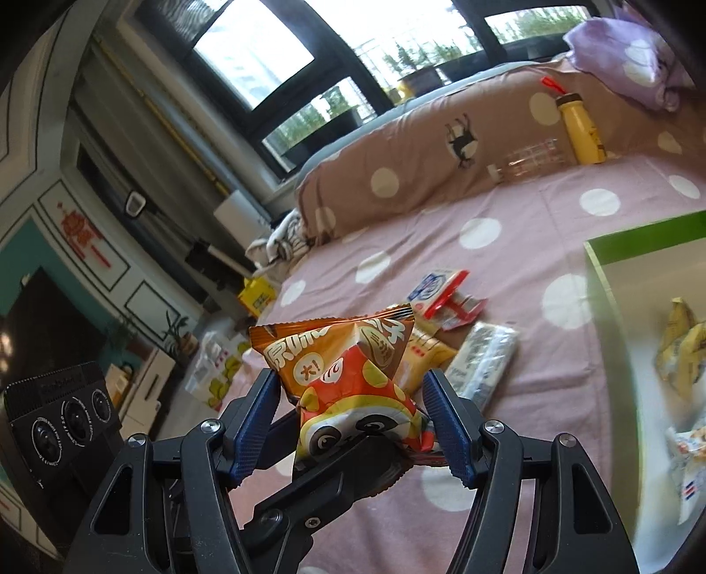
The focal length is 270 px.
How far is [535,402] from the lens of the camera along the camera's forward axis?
0.18 metres

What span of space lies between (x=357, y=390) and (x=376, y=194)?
57.8cm

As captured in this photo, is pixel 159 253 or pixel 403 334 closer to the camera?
pixel 403 334

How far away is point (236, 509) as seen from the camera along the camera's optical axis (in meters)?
0.26

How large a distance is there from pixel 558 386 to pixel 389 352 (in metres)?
0.18

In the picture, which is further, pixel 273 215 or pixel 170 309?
pixel 170 309

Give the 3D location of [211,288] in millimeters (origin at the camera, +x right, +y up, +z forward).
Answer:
(-848, 83, 1503)

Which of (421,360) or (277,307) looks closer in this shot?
(421,360)

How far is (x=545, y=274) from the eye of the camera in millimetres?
250

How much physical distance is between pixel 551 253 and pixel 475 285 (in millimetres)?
108

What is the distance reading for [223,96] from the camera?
0.98 m

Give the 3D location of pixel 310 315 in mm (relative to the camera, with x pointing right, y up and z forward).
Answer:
(-71, -24, 478)

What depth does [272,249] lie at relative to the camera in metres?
0.70

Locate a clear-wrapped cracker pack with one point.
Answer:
(485,358)

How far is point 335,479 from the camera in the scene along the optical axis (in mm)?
71

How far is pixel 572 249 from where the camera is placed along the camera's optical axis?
23.9 centimetres

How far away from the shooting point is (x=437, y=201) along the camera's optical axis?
52.2 cm

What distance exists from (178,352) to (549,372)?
7.714ft
